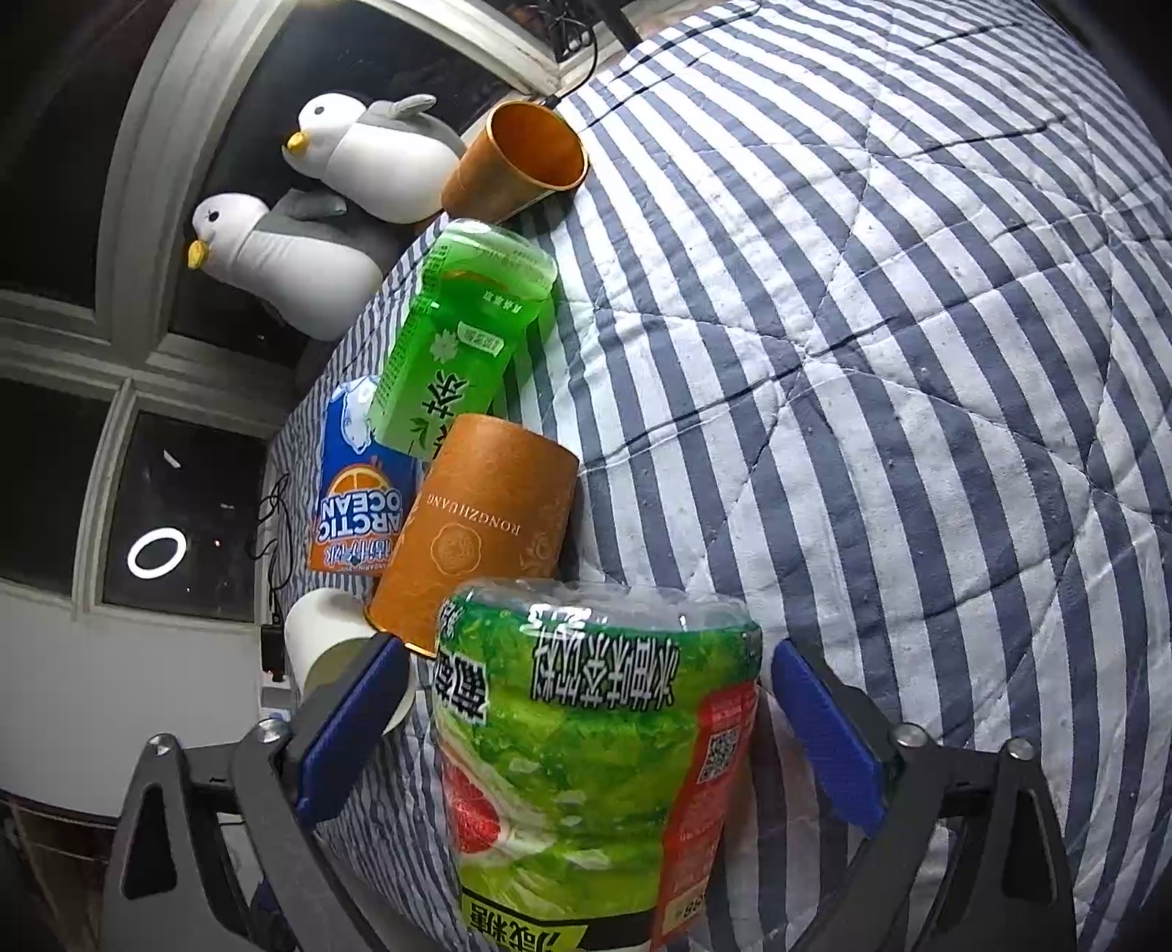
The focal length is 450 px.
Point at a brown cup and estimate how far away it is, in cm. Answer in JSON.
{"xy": [490, 510], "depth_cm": 15.0}
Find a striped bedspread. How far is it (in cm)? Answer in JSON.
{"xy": [852, 362], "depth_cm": 12.2}
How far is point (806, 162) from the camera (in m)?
0.134
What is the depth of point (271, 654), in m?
0.508
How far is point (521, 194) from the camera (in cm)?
22.2
